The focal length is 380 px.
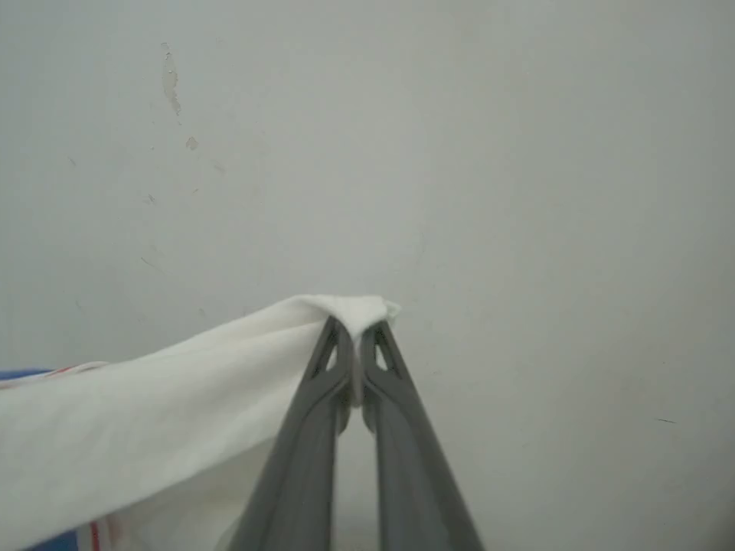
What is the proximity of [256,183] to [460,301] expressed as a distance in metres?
0.331

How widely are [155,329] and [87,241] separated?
16.2 centimetres

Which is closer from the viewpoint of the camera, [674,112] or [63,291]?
[674,112]

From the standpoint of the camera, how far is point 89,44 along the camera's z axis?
48.3 centimetres

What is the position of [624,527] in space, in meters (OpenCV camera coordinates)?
(0.437, 0.430, 0.630)

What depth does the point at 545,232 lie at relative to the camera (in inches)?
20.47

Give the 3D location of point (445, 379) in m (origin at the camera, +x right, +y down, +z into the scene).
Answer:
(0.117, 0.158, 0.573)

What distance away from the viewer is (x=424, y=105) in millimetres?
490

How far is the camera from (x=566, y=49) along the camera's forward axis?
1.540 feet

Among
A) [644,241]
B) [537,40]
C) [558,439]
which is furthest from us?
[558,439]

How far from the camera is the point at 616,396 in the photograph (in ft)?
1.861

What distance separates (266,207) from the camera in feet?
1.726

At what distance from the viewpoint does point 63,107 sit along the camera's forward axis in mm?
504

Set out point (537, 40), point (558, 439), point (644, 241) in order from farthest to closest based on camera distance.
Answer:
1. point (558, 439)
2. point (644, 241)
3. point (537, 40)

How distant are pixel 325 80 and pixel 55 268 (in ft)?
1.612

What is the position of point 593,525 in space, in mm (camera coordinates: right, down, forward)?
(384, 424, 631)

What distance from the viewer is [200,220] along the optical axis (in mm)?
533

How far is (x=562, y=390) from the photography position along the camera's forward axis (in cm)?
56.8

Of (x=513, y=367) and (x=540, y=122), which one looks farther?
(x=513, y=367)

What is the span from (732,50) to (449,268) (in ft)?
1.497

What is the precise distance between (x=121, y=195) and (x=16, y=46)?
0.798 ft

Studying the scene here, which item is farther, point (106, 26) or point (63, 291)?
point (63, 291)

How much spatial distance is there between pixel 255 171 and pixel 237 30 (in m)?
0.178
